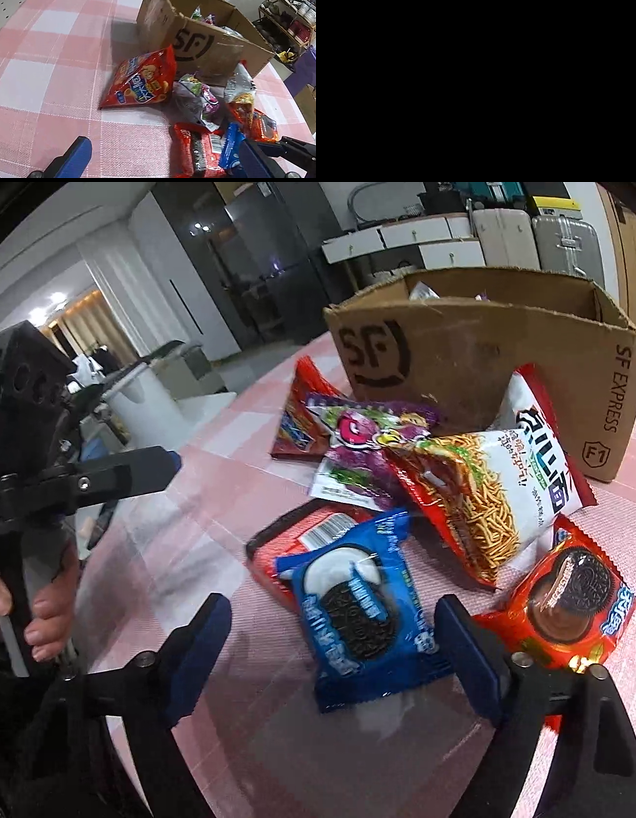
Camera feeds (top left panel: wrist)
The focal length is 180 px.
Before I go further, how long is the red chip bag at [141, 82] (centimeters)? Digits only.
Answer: 10.2
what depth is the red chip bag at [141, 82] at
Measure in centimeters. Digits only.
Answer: 22.9
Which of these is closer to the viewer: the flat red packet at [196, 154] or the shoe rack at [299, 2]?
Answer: flat red packet
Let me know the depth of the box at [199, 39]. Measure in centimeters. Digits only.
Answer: 26.5
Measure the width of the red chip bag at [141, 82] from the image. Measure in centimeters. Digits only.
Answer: 7.2
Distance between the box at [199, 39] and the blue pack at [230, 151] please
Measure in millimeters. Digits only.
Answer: 173
